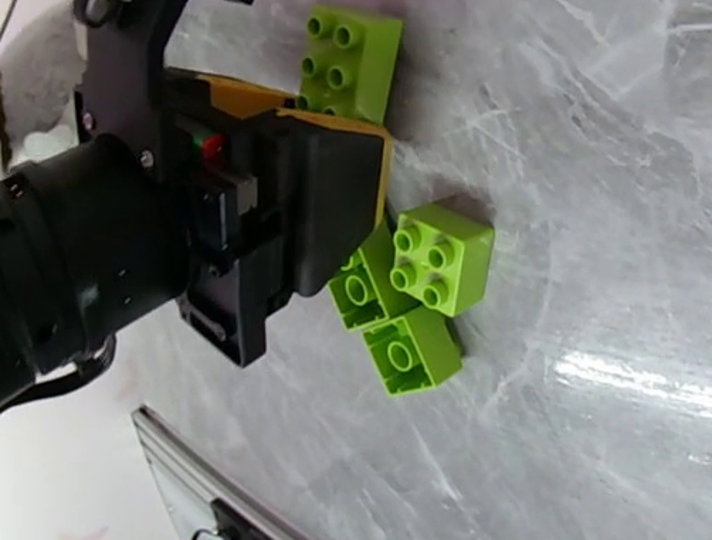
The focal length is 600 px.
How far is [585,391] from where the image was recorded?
0.684 feet

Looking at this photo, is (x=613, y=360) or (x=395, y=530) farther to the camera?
(x=395, y=530)

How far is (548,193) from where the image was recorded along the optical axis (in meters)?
0.197

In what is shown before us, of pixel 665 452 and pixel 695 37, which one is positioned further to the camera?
pixel 665 452

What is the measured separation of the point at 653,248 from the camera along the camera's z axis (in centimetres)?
17.3

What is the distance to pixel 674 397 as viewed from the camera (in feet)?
0.593

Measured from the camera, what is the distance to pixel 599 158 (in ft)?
0.587

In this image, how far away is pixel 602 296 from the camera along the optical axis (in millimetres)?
193

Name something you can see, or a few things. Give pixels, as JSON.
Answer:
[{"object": "half-covered brick", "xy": [356, 282]}]

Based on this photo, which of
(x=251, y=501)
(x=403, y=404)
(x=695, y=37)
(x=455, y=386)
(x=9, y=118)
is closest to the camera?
(x=695, y=37)

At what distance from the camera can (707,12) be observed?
137 mm

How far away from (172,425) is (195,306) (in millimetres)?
463

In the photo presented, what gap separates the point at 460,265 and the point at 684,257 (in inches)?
3.11

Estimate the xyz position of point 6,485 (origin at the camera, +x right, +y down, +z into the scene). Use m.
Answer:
(-0.452, 0.259, 0.609)

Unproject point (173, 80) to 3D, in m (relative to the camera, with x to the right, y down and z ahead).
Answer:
(-0.065, -0.066, 0.195)

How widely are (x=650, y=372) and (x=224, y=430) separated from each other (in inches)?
14.86

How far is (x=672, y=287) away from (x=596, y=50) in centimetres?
7.9

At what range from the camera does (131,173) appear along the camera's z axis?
157 mm
